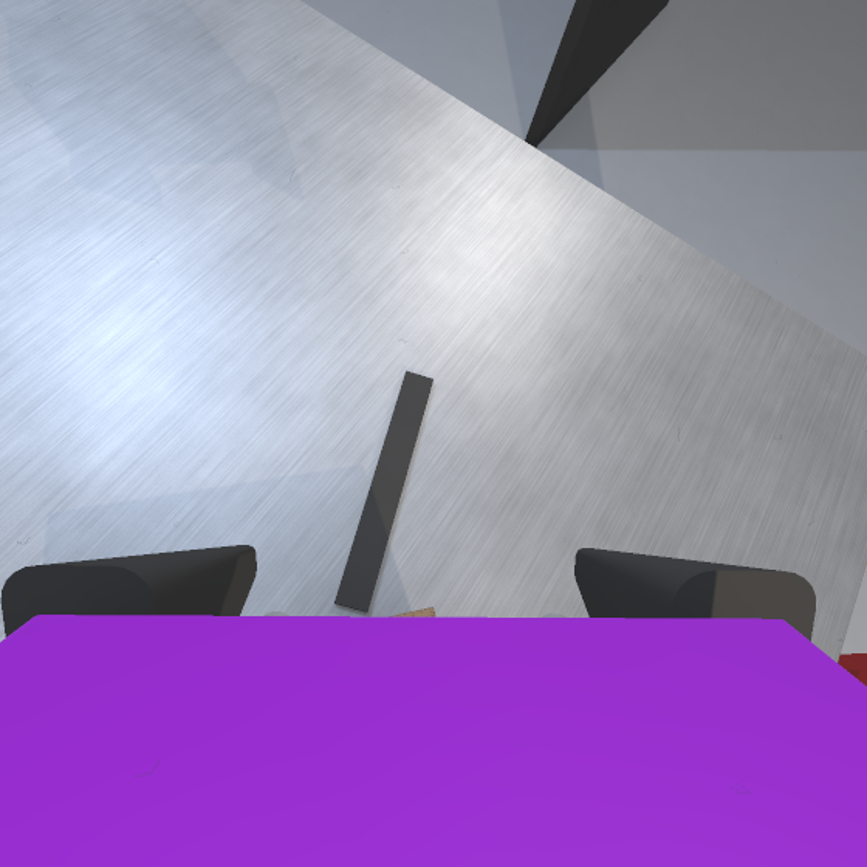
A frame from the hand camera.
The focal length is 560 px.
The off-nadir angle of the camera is 25 degrees.
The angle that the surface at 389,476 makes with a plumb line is 90 degrees.
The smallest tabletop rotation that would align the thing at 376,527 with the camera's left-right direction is 76 degrees.
